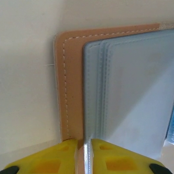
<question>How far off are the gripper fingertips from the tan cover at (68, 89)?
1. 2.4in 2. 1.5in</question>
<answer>2</answer>
